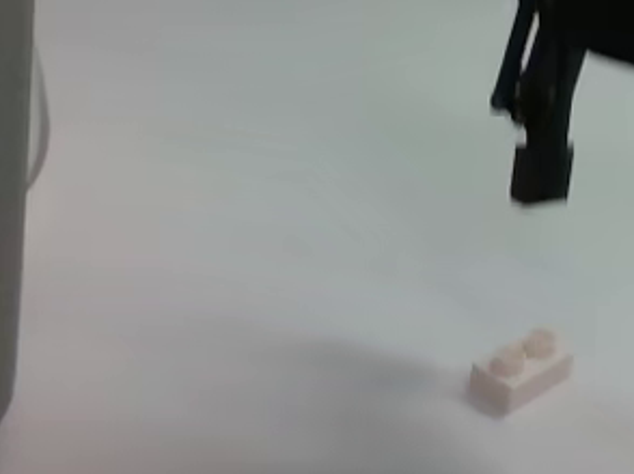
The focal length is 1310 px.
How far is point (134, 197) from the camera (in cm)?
47.8
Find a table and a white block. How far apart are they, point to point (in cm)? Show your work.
Table: at (287, 126), depth ≈ 55.0 cm
White block: at (520, 373), depth ≈ 38.9 cm
Gap in the image plane ≈ 11.0 cm
Depth gap = 55.0 - 38.9 = 16.1 cm
Distance = √(gap in the image plane² + depth gap²) = √(11.0² + 16.1²) = 19.5 cm
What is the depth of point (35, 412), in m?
0.362
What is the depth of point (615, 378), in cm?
40.9
